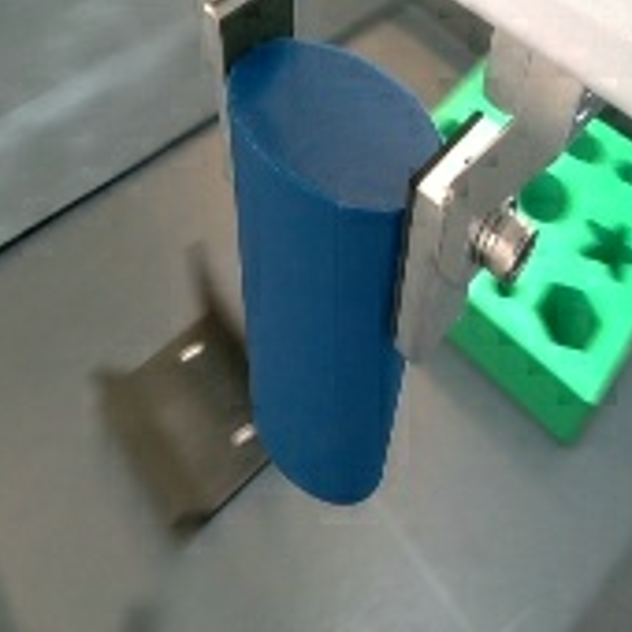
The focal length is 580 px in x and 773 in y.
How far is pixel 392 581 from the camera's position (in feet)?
1.347

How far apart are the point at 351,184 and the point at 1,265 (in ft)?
1.703

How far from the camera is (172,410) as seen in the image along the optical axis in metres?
0.464

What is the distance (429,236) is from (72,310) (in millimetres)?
475

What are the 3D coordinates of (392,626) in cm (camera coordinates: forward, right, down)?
(39.6, 5.3, 16.2)

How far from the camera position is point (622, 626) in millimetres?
371

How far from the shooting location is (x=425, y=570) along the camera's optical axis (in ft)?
1.361

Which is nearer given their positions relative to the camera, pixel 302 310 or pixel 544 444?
pixel 302 310

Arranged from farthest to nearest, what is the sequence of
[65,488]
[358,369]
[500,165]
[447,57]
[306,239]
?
[447,57], [65,488], [358,369], [306,239], [500,165]

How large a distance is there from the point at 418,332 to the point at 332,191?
1.14 inches

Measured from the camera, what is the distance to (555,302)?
0.487 meters

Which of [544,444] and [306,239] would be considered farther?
[544,444]

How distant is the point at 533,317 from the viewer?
1.501ft

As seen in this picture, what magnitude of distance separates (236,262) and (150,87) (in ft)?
0.589

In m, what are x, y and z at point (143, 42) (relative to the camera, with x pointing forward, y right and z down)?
(0.601, -0.178, -0.211)

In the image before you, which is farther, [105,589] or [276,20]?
[105,589]

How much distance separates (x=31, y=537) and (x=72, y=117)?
0.310 m

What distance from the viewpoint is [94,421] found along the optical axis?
466mm

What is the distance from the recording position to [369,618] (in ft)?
1.307

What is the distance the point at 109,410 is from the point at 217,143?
0.838 ft

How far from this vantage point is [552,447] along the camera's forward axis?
46.1 cm

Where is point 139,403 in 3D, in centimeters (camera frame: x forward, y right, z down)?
(45.8, -14.1, 5.2)

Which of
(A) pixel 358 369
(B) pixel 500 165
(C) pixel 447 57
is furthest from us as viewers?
(C) pixel 447 57
